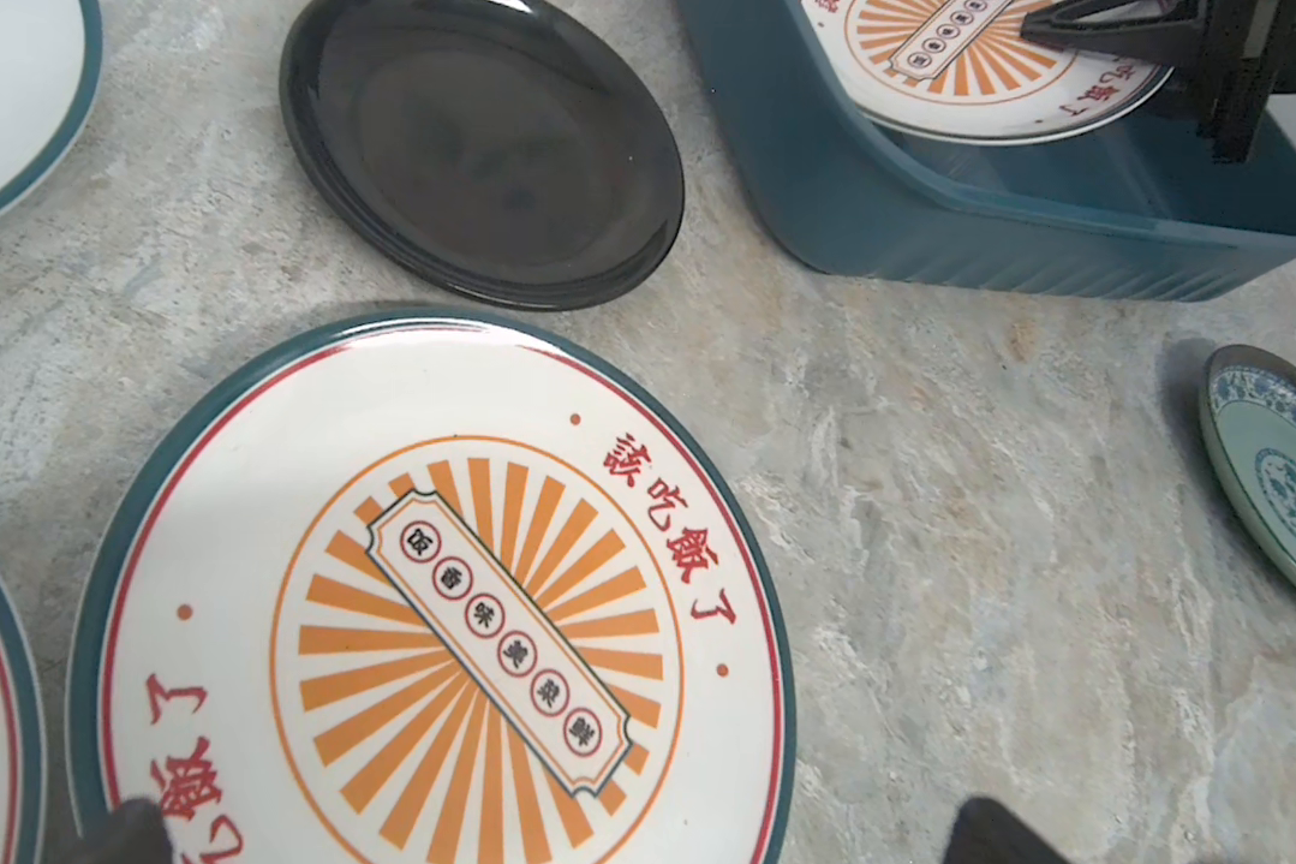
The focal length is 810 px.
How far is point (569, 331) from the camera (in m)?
0.283
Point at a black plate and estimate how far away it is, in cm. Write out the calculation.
Pixel: (485, 139)
Endpoints: (305, 9), (658, 264)
Apparent size = √((658 − 305)² + (264 − 9)²) = 435 px
Real size ≈ 14.7 cm
Depth = focal length × real size / apparent size = 810 × 14.7 / 435 = 27.4 cm
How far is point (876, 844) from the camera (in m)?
0.236
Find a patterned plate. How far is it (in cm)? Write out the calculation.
Pixel: (430, 641)
Endpoints: (69, 695), (790, 695)
Apparent size = 790 − 69 = 721 px
Real size ≈ 17.8 cm
Depth = focal length × real size / apparent size = 810 × 17.8 / 721 = 20.0 cm
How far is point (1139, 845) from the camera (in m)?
0.270
